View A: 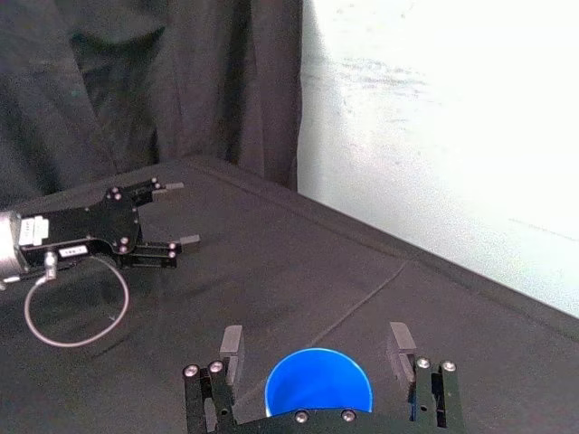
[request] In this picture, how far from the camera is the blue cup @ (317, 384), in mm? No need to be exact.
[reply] 245
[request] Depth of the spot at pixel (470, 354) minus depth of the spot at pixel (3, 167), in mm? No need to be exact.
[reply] -286
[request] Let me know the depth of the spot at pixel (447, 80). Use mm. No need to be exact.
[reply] 640
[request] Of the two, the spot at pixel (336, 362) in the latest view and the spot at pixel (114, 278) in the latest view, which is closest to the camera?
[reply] spot at pixel (336, 362) in the latest view
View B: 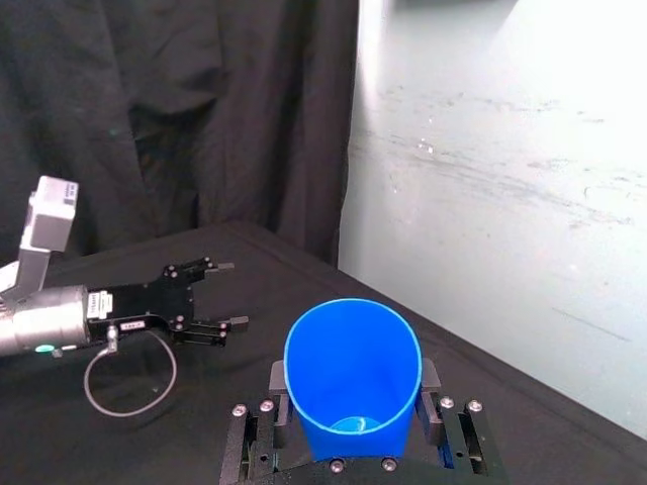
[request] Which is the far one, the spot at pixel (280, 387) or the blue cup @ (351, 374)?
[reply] blue cup @ (351, 374)
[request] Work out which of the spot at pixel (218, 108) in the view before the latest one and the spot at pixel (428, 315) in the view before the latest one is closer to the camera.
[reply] spot at pixel (428, 315) in the view before the latest one
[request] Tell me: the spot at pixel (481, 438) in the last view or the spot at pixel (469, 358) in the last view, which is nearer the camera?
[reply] spot at pixel (481, 438) in the last view
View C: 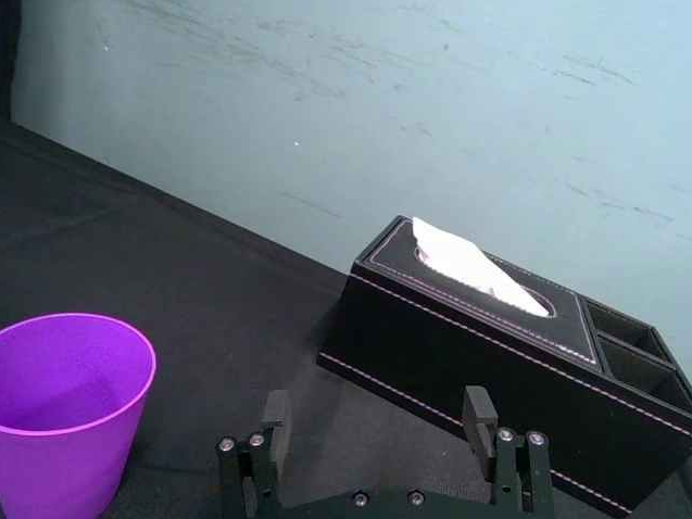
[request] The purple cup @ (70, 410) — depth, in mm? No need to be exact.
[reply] 206
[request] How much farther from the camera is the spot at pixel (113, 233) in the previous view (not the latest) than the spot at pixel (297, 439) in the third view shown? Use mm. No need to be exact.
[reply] 517
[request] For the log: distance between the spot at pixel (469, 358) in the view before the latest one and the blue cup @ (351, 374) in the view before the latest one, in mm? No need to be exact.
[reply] 367
